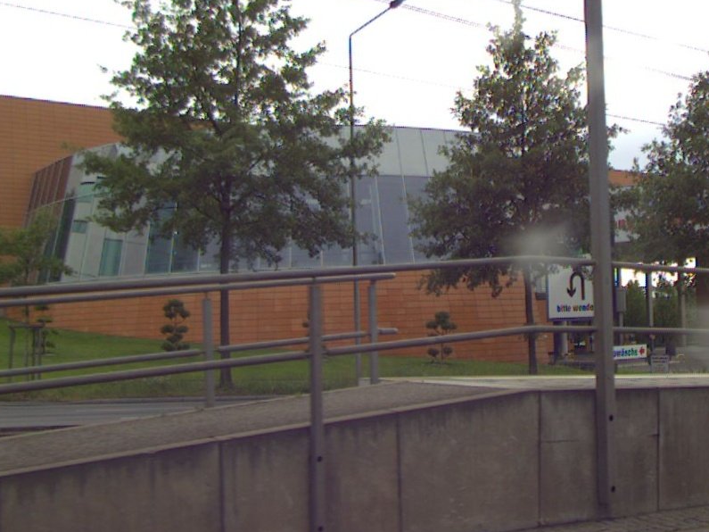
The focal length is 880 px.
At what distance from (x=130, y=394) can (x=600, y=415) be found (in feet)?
62.1

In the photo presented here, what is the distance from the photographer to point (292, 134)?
25.3 meters

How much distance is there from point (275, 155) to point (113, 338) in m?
17.3

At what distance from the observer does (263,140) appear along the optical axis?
2572 centimetres

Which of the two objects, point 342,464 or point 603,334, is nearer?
point 342,464

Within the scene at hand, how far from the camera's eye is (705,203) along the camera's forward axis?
118 feet

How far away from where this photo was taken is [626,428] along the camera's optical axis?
6.57 metres

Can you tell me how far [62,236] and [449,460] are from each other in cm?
4496

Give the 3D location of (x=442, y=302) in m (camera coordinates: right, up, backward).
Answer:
(4.37, -1.71, -43.13)

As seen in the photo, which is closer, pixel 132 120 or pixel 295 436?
pixel 295 436

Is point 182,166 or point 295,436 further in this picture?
point 182,166

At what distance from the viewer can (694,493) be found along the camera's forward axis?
6889mm

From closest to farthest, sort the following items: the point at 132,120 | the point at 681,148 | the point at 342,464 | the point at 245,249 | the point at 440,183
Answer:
the point at 342,464 → the point at 132,120 → the point at 245,249 → the point at 440,183 → the point at 681,148

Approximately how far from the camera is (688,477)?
6.86 meters

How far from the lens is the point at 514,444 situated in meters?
6.02

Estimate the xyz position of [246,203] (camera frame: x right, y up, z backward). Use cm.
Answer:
(-343, 189, -2822)

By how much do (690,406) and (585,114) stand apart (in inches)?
95.2

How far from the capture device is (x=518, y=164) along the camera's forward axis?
100ft

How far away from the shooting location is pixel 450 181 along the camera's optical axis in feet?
108

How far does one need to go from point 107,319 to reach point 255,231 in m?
21.3

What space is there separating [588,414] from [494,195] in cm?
2414

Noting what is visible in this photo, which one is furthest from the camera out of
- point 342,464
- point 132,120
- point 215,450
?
point 132,120

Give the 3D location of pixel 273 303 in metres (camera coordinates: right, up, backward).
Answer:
(-3.87, -1.76, -41.96)
